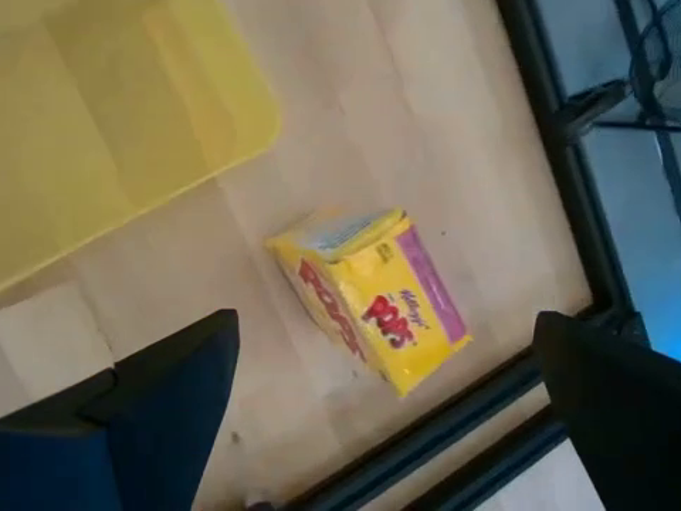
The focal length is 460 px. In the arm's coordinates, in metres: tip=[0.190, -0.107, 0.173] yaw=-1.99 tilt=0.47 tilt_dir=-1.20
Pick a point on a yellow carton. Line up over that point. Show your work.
Yellow carton: pixel (372, 320)
Going straight down, the gripper lands at: (262, 271)
Gap right in the image ≈ 0.025 m
Gap up in the image ≈ -0.012 m
Image right, in the arm's axes = (cos(yaw), sin(yaw)) = (cos(-1.99), sin(-1.99)) = (-0.407, -0.913)
Image up, in the arm's axes = (-sin(yaw), cos(yaw)) = (0.913, -0.407)
Move = gap right × image right + gap up × image up = 0.025 × (-0.407, -0.913) + (-0.012) × (0.913, -0.407) = (-0.021, -0.018) m
Goal = tip + move = (0.190, -0.107) + (-0.021, -0.018) = (0.169, -0.125) m
Length of the move = √((-0.021)² + (-0.018)²) = 0.028 m
Lined up already (within 0.02 m)? 0.028 ≥ 0.02, so no
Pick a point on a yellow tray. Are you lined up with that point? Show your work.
Yellow tray: pixel (53, 128)
Going straight down, the gripper lands at: (262, 271)
Gap right in the image ≈ -0.114 m
Gap up in the image ≈ 0.079 m
Image right, in the arm's axes = (cos(yaw), sin(yaw)) = (cos(-1.99), sin(-1.99)) = (-0.407, -0.913)
Image up, in the arm's axes = (-sin(yaw), cos(yaw)) = (0.913, -0.407)
Move = gap right × image right + gap up × image up = -0.114 × (-0.407, -0.913) + 0.079 × (0.913, -0.407) = (0.119, 0.072) m
Goal = tip + move = (0.190, -0.107) + (0.119, 0.072) = (0.309, -0.035) m
Length of the move = √(0.119² + 0.072²) = 0.139 m
Lined up (within 0.02 m)? 0.139 ≥ 0.02, so no
